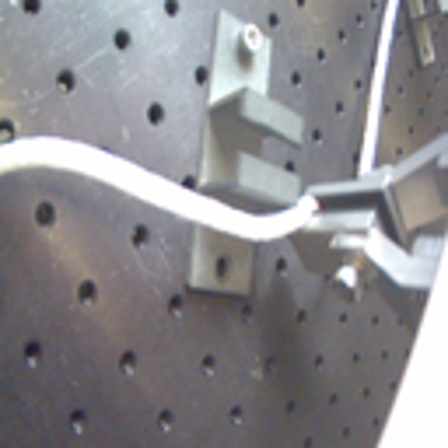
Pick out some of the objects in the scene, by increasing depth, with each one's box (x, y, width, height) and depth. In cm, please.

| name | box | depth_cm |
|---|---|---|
| metal screw | [242, 24, 20, 32] | 14.9 |
| white cable | [357, 0, 42, 175] | 19.2 |

